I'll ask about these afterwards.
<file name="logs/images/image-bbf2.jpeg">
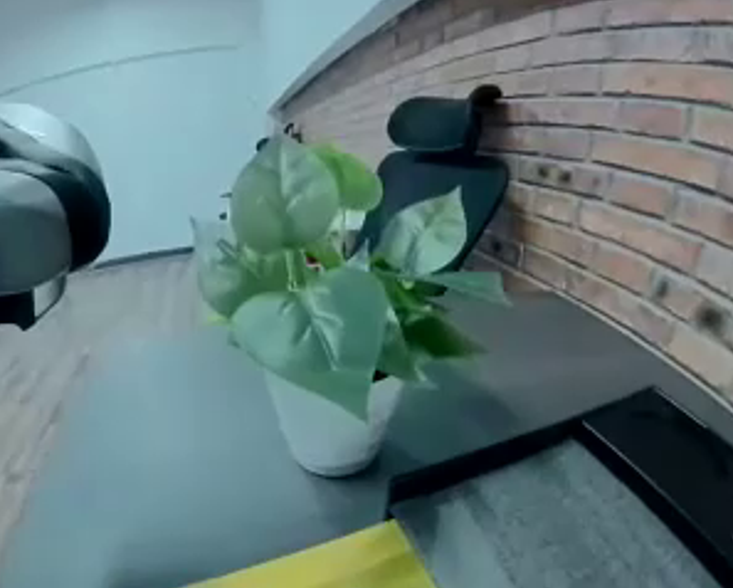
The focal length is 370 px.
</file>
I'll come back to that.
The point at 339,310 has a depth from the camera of 14.0 centimetres.
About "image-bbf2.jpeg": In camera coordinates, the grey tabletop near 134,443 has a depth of 27.6 centimetres.
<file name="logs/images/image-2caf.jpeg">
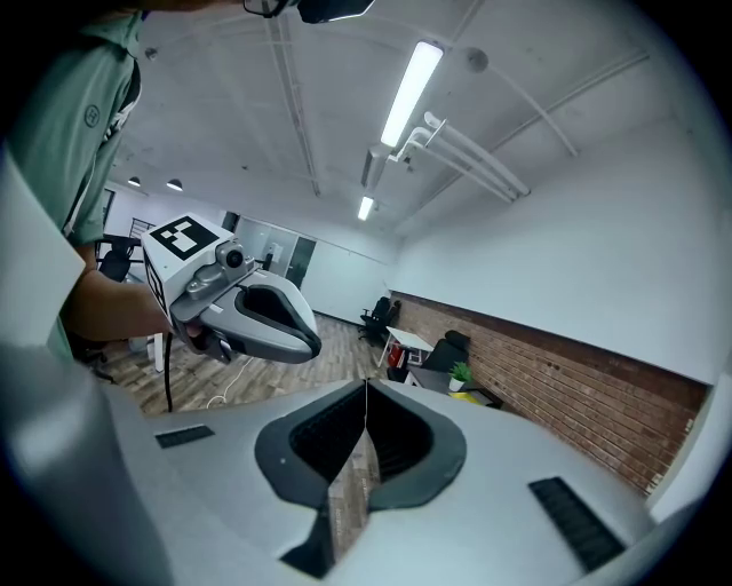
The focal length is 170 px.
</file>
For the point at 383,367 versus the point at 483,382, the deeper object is the point at 383,367.
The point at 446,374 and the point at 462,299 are 95.0 centimetres apart.
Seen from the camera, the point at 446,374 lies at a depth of 143.0 centimetres.
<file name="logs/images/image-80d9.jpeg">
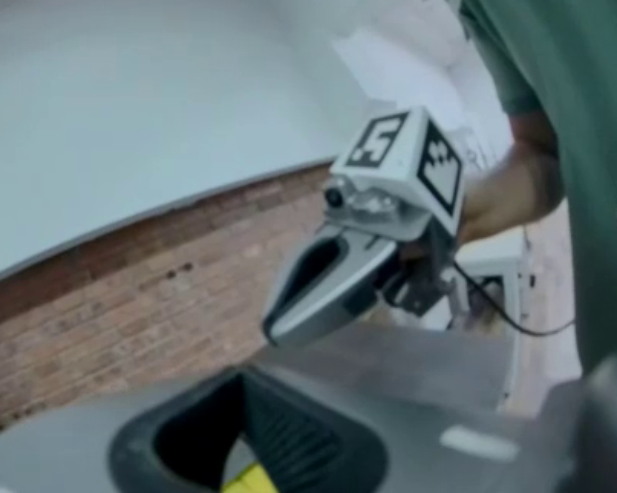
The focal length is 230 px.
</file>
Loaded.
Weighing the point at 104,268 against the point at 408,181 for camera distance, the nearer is the point at 408,181.
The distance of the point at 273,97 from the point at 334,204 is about 104.6 centimetres.
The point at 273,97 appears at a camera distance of 97.7 centimetres.
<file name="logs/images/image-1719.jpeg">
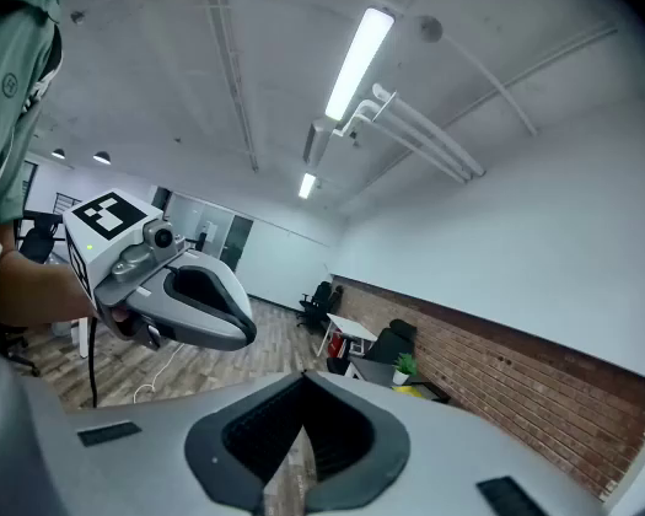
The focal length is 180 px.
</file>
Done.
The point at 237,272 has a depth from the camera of 467.8 centimetres.
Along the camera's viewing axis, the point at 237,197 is 464.0 centimetres out.
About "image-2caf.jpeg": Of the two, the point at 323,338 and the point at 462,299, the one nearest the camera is the point at 462,299.
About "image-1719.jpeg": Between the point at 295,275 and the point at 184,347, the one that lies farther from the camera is the point at 295,275.
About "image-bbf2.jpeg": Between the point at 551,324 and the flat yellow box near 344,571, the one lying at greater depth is the point at 551,324.
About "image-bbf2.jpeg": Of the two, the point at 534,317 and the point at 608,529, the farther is the point at 534,317.
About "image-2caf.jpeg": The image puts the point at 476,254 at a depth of 190.8 centimetres.
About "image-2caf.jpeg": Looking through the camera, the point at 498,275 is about 149.9 centimetres away.
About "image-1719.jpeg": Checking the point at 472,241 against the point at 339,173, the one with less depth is the point at 472,241.
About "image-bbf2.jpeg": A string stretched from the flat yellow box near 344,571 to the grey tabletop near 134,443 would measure 23.2 centimetres.
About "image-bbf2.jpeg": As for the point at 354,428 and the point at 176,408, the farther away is the point at 176,408.
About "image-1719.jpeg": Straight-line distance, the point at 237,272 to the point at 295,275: 157.5 centimetres.
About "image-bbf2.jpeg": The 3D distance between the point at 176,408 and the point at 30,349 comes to 261.1 centimetres.
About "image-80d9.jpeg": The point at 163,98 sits 64.9 centimetres from the camera.
